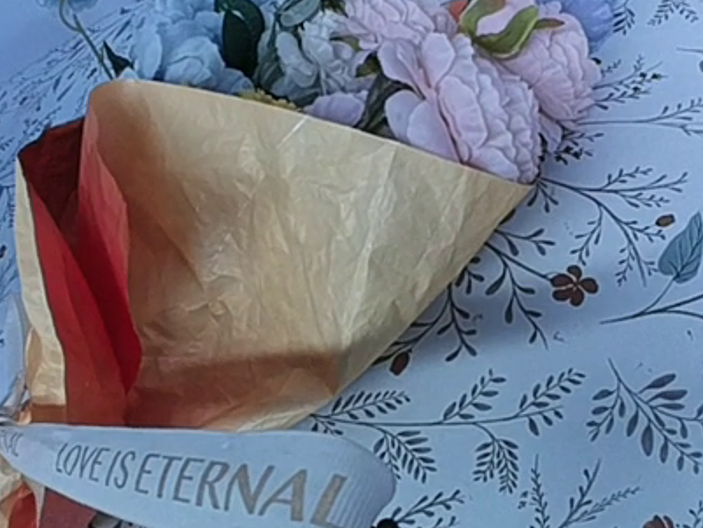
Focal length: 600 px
I'm trying to tell which is farther from the camera, the surface at (202, 174) or the surface at (465, 281).
Answer: the surface at (465, 281)
Can you tell how far the surface at (309, 239) is from the camera? Spell it out.
Answer: twenty-one centimetres
For the surface at (67, 78) and the surface at (593, 441), which is farther from the camera?
Answer: the surface at (67, 78)
What distance separates the surface at (377, 156) from the camera? Spell it out.
Answer: nineteen centimetres
Work out how far the surface at (682, 72) is from the camera's viewpoint. Spell it out.
Answer: twenty-five centimetres
